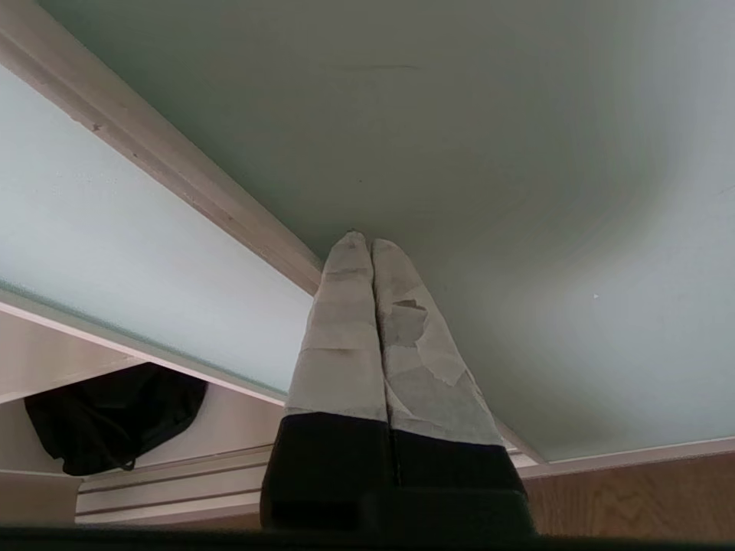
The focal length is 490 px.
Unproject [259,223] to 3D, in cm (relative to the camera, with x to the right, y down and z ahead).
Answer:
(-3.8, -1.9, 17.1)

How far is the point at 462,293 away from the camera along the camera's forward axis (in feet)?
0.788

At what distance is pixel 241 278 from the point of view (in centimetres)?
21.4

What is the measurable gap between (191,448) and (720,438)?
830mm

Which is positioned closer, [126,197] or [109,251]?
[126,197]

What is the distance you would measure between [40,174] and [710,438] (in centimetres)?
76.3

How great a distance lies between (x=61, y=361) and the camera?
47.4 centimetres

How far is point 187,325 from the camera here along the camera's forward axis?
0.840ft

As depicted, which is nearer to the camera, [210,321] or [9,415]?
[210,321]

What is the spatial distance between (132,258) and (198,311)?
0.183 feet

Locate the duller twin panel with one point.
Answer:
[519, 192]

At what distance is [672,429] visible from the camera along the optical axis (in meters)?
0.576

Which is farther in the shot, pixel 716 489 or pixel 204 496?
pixel 204 496

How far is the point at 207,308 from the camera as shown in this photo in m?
0.239

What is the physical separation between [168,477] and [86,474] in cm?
15.3

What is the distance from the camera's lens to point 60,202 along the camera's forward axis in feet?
0.523

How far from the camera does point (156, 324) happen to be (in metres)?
0.252

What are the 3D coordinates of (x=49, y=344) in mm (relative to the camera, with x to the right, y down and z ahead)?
(-338, 74, 490)
